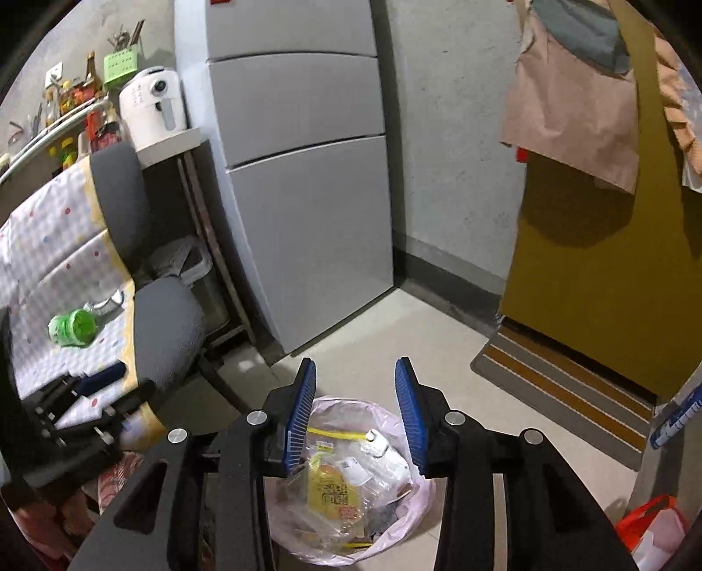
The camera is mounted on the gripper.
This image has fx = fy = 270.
1. So which is further, pixel column 360, row 253 or pixel column 337, row 449?
pixel column 360, row 253
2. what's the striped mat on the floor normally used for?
it's for wiping your shoes or feet before walking through.
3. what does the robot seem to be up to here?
probably throwing away trash
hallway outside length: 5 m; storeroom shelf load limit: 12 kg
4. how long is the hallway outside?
5 m
5. Please tell me the depth of pixel column 285, row 165 as seen from the camera.
57.8 centimeters
6. Tell me the distance between the camera and the trash bin at column 421, row 508.
26.4 centimeters
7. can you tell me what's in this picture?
a pair of black grippers with blue tips in a kitchen area, with a lined trash bin below, a tall grey fridge behind and a cloth-covered table on the left.
